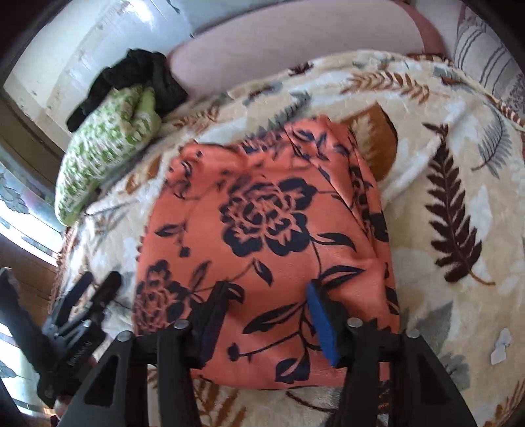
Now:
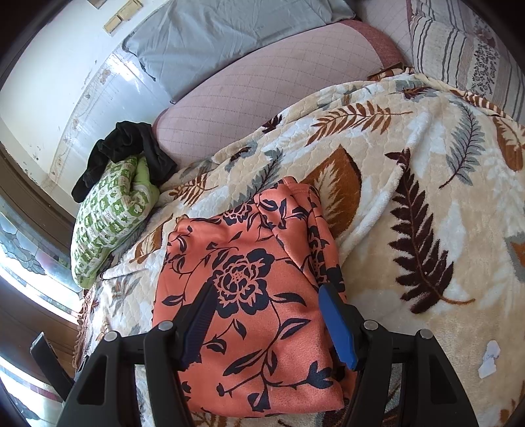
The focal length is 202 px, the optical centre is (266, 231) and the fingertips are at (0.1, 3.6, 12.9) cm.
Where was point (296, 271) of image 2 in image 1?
[344, 209]
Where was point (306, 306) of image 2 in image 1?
[357, 252]
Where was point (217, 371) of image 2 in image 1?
[229, 326]
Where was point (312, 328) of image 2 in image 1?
[368, 279]
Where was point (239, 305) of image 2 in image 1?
[265, 242]
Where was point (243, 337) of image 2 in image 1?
[269, 284]
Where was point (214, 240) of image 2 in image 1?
[229, 168]
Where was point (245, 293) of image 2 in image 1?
[275, 227]
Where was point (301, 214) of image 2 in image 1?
[342, 151]
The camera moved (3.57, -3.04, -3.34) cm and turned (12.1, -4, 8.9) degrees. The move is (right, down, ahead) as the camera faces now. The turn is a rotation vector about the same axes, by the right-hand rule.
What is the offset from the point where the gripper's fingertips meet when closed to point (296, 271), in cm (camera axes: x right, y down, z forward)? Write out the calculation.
Match in image 1: (344, 209)
Lens distortion: small
Corrected for the turn = (344, 209) rotated by (-12.1, 4, -8.9) degrees = (359, 238)
Disparity in x = 359 - 296 = 63 px
Pixels from centre = 359 - 266 = 93 px
Depth = (focal length · move right - pixels from centre · move ahead) / disparity = (202 · 3.57 - 93 · (-3.34)) / 63 = (721.14 - (-310.62)) / 63 = 1031.76 / 63 = 16.4 cm
Right of the camera = (x - centre x) · depth / focal length = (296 - 266) · 16.4 / 202 = 2.4 cm
Down from the camera = (y - centre y) · depth / focal length = (271 - 231) · 16.4 / 202 = 3.2 cm
From the fingertips = (right, down, depth) - fingertips = (2.4, 3.2, 16.4) - (0.1, 3.6, 12.9) = (2.3, -0.4, 3.5) cm
Would the fingertips close on that exact spot? no
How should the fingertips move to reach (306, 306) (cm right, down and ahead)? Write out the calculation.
Match in image 1: (357, 252)
Lens distortion: small
Corrected for the turn = (357, 252) rotated by (-12.1, 4, -8.9) degrees = (384, 281)
Disparity in x = 384 - 306 = 78 px
Pixels from centre = 384 - 266 = 118 px
Depth = (focal length · move right - pixels from centre · move ahead) / disparity = (202 · 3.57 - 118 · (-3.34)) / 78 = (721.14 - (-394.12)) / 78 = 1115.26 / 78 = 14.3 cm
Right of the camera ≈ 3.1 cm
Down from the camera ≈ 5.7 cm
From the fingertips = (right, down, depth) - fingertips = (3.1, 5.7, 14.3) - (0.1, 3.6, 12.9) = (3.0, 2.1, 1.4) cm
Would the fingertips close on that exact spot? no
